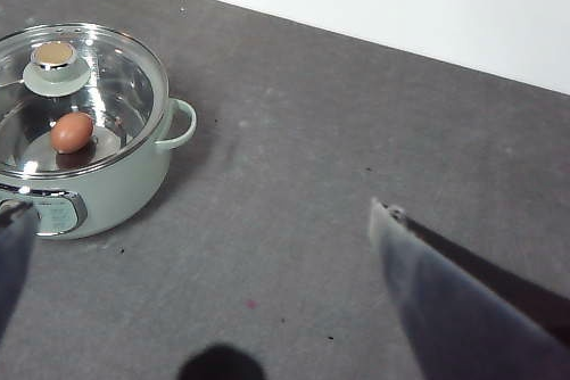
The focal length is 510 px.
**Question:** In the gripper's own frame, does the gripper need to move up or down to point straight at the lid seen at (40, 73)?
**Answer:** down

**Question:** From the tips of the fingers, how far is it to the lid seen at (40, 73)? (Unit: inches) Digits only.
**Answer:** 17

